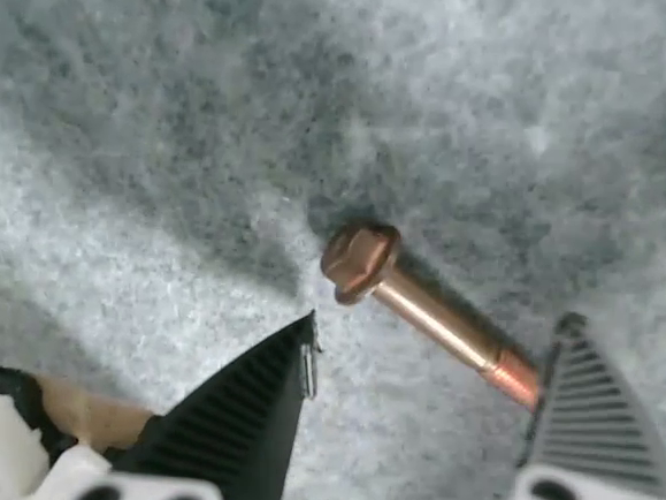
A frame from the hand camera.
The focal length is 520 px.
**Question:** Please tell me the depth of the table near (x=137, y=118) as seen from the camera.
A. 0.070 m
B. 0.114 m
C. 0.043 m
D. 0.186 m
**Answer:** B

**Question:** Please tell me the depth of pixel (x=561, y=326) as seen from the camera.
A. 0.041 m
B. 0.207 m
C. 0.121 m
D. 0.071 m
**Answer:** C

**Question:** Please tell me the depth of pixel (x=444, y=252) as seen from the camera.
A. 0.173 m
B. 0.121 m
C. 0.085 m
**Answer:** B

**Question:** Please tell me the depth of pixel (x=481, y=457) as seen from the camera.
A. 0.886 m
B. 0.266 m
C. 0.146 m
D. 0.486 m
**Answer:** C

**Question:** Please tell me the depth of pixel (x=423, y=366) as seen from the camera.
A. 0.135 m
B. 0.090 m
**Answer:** A

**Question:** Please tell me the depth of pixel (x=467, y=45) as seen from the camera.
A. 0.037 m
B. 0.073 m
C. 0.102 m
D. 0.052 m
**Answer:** C

